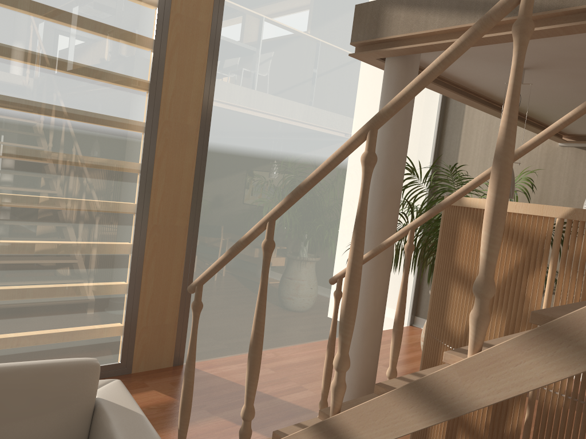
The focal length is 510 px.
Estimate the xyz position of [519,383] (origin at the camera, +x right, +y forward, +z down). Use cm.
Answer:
(53, 118, 38)

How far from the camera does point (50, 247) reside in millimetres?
3394

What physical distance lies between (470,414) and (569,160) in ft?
12.7

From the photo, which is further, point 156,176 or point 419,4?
point 156,176

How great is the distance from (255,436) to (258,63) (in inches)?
117

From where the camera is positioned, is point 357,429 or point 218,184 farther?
point 218,184

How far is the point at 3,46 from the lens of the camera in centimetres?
306

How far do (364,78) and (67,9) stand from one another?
3.02 meters

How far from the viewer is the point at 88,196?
3.52m

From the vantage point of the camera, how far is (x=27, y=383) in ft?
6.59

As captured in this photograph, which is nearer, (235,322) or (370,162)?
(370,162)

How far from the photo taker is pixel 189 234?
411cm

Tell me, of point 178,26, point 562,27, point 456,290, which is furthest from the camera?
point 178,26

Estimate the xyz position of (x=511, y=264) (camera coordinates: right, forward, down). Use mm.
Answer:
(1003, 2325, 208)

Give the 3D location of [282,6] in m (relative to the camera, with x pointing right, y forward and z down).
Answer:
(-0.09, 4.47, -1.88)

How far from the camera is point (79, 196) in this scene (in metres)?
3.48

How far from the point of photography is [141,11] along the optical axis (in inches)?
142

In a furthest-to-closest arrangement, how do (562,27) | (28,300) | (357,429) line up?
(28,300) → (562,27) → (357,429)

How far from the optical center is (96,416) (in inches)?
82.5

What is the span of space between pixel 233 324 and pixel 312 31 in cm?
281

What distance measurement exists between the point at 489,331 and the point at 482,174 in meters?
0.75

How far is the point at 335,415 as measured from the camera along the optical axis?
158 centimetres

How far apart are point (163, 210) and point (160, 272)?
1.63 feet
